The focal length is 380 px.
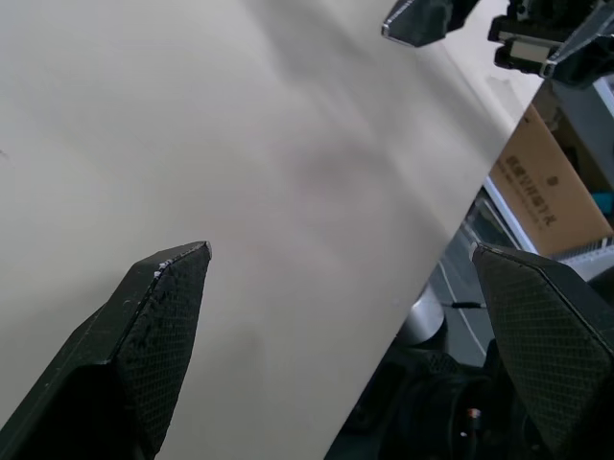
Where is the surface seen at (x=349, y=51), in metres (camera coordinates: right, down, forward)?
(0.023, -0.103, 0.218)

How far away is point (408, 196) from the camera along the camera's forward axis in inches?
7.77

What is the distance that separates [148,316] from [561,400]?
74mm

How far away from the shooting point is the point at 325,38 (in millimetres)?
207

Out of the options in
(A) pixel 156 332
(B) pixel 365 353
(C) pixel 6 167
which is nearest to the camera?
(A) pixel 156 332

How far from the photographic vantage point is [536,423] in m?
0.072

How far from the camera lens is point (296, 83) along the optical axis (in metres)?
0.177

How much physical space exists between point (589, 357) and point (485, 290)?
0.034m

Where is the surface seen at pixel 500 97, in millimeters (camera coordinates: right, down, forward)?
(187, -130, 368)

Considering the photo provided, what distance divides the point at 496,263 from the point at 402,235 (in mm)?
95

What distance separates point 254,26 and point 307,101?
4.3 centimetres

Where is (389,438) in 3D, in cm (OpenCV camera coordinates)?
(5.3, 14.1, 25.2)

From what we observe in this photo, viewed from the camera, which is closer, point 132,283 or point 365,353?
point 132,283

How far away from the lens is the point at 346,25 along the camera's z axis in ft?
0.746

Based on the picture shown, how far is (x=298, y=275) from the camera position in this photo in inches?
5.31

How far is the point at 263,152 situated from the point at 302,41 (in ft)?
0.267

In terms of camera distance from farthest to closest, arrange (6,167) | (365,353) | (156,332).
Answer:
(365,353) → (6,167) → (156,332)

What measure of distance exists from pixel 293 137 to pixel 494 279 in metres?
0.103

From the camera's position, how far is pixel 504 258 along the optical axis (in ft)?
0.273

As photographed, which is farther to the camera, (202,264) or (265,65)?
(265,65)

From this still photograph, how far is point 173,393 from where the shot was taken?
0.242 feet

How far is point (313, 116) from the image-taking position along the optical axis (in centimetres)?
17.6

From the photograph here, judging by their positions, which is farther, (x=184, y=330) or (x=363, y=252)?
(x=363, y=252)
